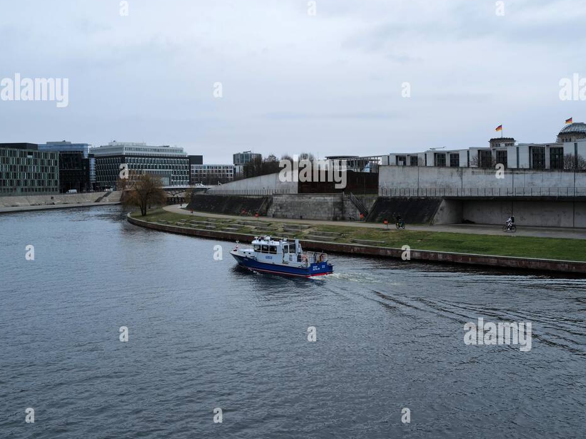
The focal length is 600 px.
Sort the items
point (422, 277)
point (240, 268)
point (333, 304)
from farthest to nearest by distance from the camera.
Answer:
point (240, 268)
point (422, 277)
point (333, 304)

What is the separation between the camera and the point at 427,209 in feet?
233

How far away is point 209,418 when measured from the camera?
68.4ft

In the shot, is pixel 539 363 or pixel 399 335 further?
pixel 399 335

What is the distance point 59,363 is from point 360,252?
37510 mm

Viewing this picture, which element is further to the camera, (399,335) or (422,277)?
(422,277)

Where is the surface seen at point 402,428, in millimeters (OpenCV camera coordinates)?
(3580, 6831, 19881)

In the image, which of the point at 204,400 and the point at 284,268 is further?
the point at 284,268

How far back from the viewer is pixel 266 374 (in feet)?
81.3

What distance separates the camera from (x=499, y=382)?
23426mm

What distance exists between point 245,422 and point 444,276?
92.7 ft

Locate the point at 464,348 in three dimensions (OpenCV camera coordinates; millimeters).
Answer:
(7841, 5888, 27484)

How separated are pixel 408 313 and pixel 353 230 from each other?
115ft

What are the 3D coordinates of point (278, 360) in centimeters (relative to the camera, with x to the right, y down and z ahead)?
(-61, 613, 2650)

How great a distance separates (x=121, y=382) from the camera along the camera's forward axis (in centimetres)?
2429

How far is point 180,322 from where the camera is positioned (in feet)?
109

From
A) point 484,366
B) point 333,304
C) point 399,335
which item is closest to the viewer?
point 484,366

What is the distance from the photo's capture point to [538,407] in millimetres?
21114

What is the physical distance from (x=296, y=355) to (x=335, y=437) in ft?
26.4

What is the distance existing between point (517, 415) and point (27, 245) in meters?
63.0

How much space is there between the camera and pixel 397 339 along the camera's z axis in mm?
29372

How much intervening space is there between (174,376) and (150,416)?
371 cm

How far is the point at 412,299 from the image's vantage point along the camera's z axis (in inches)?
1461
